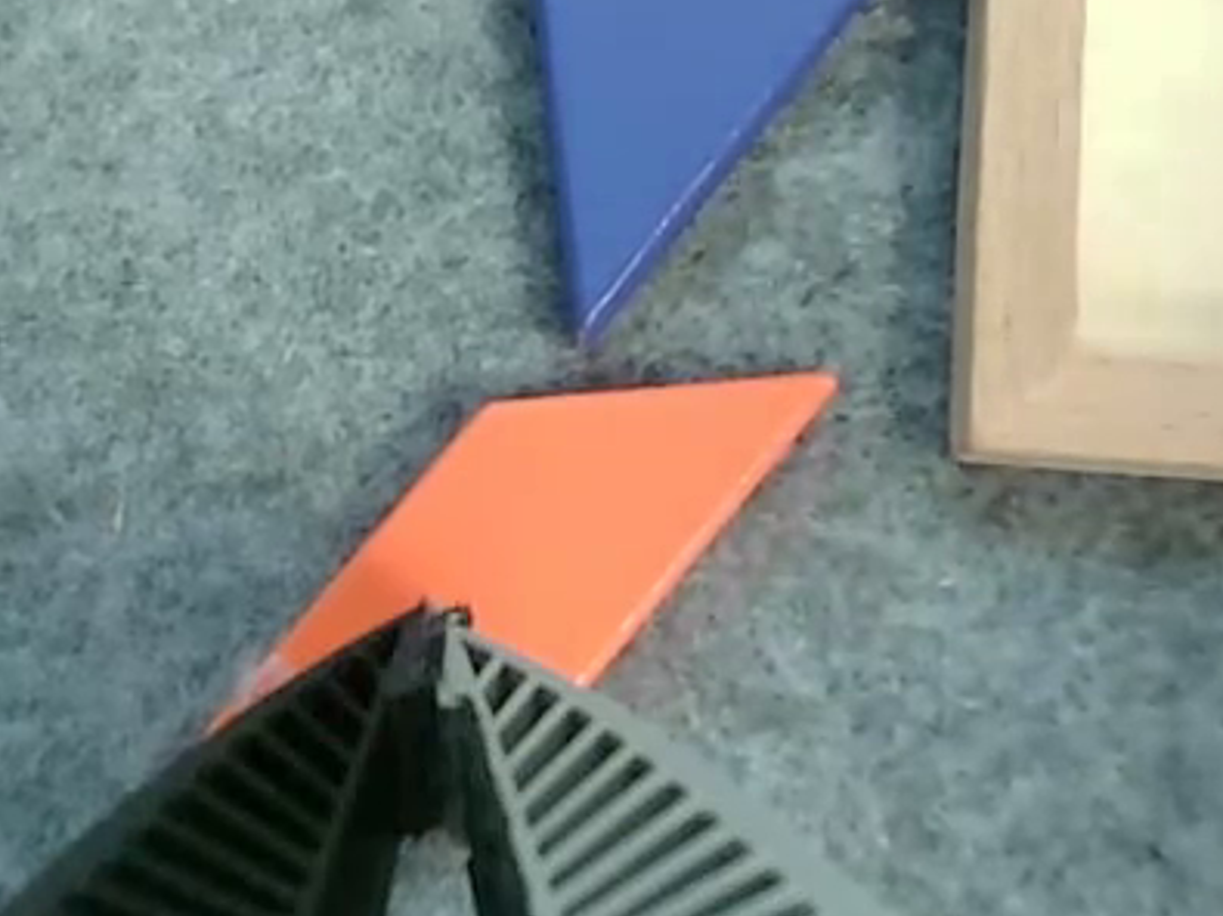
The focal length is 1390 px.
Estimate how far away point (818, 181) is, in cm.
14.4
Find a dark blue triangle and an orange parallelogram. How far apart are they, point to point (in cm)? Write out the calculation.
Dark blue triangle: at (688, 13), depth: about 13.9 cm
Orange parallelogram: at (565, 521), depth: about 13.1 cm
Offset across the image: about 5.2 cm
Depth offset = 13.9 - 13.1 = 0.8 cm
Distance = sqrt(offset across the image^2 + depth offset^2) = sqrt(5.2^2 + 0.8^2) = 5.3 cm
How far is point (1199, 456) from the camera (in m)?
0.128
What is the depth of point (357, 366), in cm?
14.6
